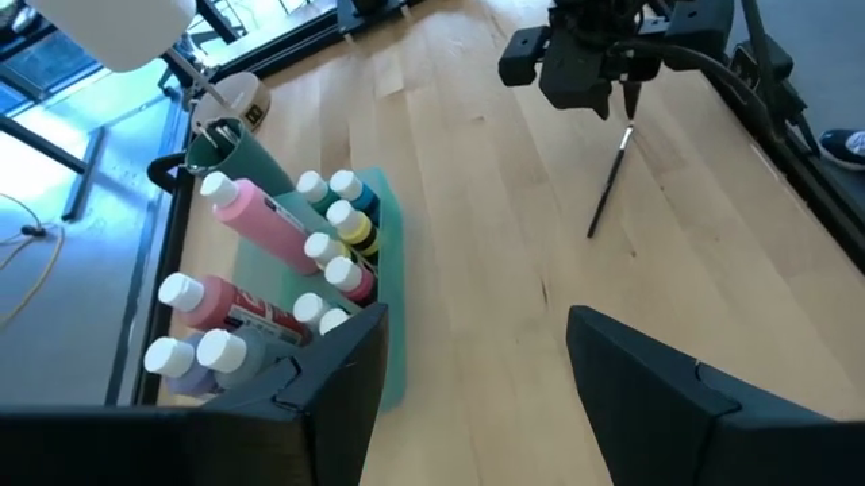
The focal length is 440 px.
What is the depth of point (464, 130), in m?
0.553
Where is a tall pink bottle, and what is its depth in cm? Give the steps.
Position in the image: (248, 211)
Opposite edges: (251, 240), (275, 203)
Size in the image = √((275 - 251)² + (240 - 203)²) = 44 px
Physical size ≈ 4.6 cm
Depth = focal length · physical size / size in the image = 440 · 4.6 / 44 = 46.0 cm
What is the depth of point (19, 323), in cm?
222.0
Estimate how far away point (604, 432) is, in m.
0.087
